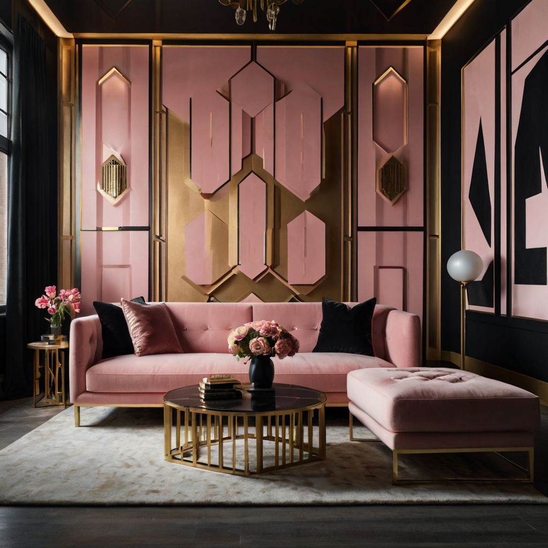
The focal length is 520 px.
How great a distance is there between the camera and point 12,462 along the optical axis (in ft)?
8.50

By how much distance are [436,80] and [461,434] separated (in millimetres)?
4025

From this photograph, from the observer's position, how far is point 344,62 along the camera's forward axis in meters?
5.14

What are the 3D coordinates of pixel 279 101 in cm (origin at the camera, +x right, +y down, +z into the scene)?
(5, -169, 511)

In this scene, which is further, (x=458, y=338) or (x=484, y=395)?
(x=458, y=338)

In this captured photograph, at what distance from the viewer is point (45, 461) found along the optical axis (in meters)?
2.60

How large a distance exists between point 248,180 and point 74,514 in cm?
363

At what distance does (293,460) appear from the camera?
2.62m

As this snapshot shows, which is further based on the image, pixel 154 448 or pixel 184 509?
pixel 154 448

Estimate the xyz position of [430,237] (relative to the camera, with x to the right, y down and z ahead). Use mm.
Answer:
(1562, -366, 5180)

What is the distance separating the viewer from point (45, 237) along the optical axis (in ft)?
15.6

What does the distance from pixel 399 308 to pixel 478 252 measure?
95cm

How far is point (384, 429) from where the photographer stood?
242 cm

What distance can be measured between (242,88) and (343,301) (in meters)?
2.32

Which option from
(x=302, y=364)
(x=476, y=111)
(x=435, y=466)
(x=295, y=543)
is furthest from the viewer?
(x=476, y=111)

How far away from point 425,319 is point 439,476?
9.55ft

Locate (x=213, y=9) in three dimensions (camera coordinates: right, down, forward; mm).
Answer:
(-546, -2375, 4668)

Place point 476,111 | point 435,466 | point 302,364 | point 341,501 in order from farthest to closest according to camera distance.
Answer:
point 476,111, point 302,364, point 435,466, point 341,501

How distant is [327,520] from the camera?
1970 mm

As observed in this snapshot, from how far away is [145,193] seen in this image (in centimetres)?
512

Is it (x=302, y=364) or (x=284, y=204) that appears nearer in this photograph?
(x=302, y=364)

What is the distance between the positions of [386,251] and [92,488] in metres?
3.64

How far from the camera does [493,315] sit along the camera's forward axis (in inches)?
171
